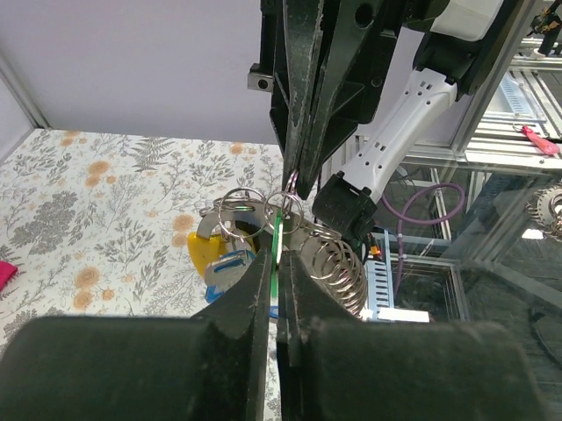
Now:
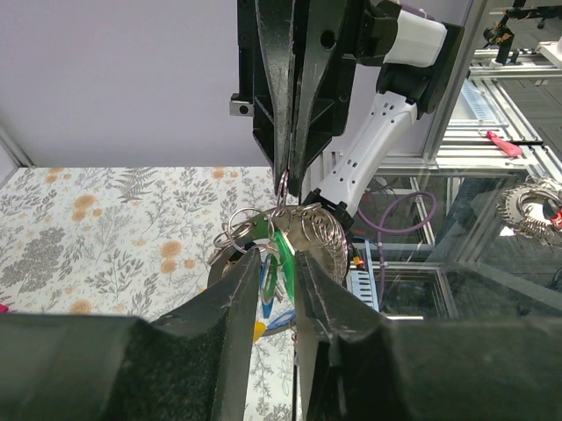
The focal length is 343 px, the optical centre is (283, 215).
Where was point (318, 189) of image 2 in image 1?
[341, 172]
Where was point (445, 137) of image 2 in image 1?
[477, 129]
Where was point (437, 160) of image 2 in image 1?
[467, 152]
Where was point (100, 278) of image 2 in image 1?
[110, 246]
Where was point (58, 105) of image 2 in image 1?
[77, 66]
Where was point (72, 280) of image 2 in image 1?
[82, 246]
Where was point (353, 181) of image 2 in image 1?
[380, 166]
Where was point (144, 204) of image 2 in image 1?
[158, 175]
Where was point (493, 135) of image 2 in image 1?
[528, 130]
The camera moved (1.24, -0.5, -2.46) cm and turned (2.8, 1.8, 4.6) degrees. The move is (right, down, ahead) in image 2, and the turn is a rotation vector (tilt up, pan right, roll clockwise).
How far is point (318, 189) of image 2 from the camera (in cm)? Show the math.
Same point in image 1: (341, 172)
Lens distortion: small
Without the rotation = (341, 172) rotated by (-2.8, -1.8, -4.6) degrees = (327, 185)
Disparity in x = 327 - 318 = 9 px, too small to triangulate
Estimated depth ≈ 51.9 cm
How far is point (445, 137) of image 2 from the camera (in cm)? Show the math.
Same point in image 1: (477, 129)
Lens distortion: small
Without the rotation = (477, 129) rotated by (-2.8, -1.8, -4.6) degrees = (454, 134)
Disparity in x = 454 - 445 = 9 px, too small to triangulate
Estimated depth ≈ 85.9 cm
